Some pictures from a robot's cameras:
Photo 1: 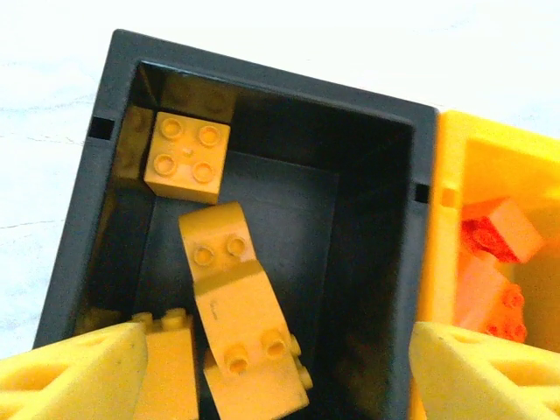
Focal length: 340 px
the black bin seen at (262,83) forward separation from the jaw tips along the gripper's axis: 59 millimeters.
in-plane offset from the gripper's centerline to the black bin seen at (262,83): Left: 5 millimeters; up: 60 millimeters.
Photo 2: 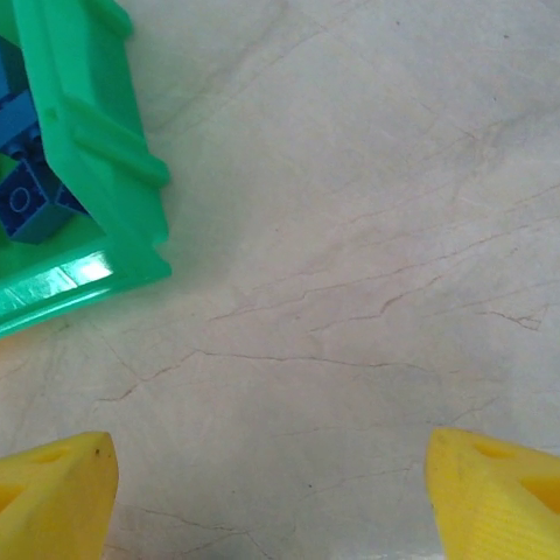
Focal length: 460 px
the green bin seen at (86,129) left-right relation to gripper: Left.
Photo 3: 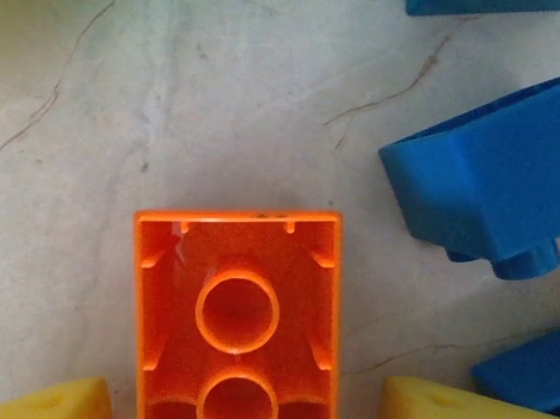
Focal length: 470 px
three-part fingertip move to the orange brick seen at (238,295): Left: 1 millimeter; up: 22 millimeters; forward: 5 millimeters.
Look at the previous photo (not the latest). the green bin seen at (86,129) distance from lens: 172 millimeters.
